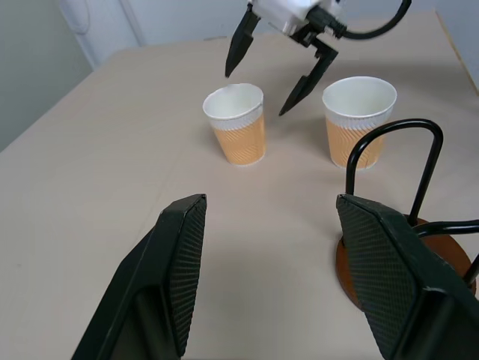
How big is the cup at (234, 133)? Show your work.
True size: about 10.2 cm
Opposite edges: (232, 85), (236, 164)
Size in pixels = sqrt((236 - 232)^2 + (164 - 85)^2) = 79 px
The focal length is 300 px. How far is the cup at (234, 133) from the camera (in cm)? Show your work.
Depth = focal length * true size / size in pixels = 300 * 10.2 / 79 = 38.7 cm
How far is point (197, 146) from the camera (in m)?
0.439
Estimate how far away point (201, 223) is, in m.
0.095
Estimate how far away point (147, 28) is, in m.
0.976
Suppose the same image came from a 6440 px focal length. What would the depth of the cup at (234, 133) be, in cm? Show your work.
Depth = focal length * true size / size in pixels = 6440 * 10.2 / 79 = 831.5 cm
